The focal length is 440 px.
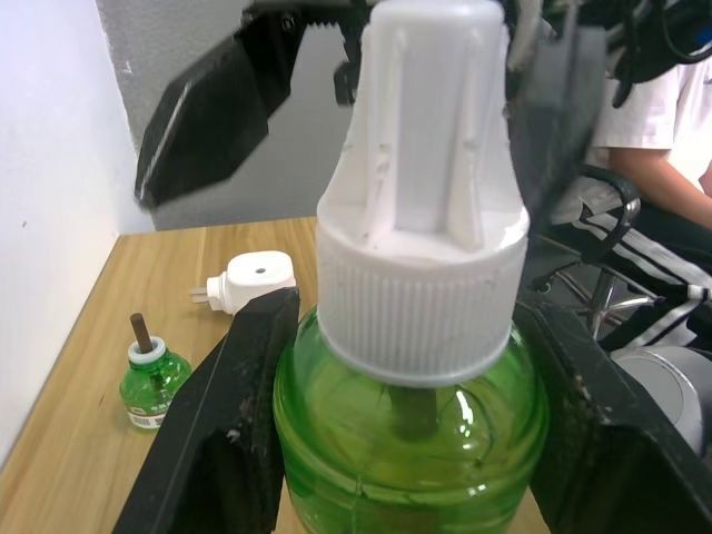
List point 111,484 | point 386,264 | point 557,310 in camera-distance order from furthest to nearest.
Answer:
point 111,484 → point 557,310 → point 386,264

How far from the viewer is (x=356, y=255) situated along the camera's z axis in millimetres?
54

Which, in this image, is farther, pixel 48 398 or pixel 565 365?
pixel 48 398

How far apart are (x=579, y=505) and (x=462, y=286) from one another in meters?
0.04

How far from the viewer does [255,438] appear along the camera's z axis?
0.194ft

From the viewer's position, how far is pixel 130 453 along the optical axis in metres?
0.25

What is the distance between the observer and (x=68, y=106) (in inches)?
16.40

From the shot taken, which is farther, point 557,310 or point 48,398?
point 48,398

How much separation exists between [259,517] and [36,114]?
16.10 inches

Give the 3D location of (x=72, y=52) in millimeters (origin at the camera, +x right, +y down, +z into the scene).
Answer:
(-287, -216, 448)

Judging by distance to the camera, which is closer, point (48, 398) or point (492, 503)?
point (492, 503)

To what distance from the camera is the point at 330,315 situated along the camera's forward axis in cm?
6.0

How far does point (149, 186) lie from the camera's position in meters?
0.09

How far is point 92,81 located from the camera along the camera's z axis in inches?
19.43

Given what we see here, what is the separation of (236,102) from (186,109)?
0.066 feet

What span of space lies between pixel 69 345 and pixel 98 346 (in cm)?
2.2

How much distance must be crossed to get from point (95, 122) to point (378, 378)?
540 mm

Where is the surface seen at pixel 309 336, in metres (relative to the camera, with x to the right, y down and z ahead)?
(-0.007, 0.011, 0.067)

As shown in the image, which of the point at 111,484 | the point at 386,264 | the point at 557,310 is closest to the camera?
the point at 386,264

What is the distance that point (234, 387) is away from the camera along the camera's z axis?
0.201ft

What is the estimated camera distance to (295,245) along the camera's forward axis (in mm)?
489

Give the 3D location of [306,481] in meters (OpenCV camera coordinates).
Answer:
(-0.007, 0.032, 0.063)
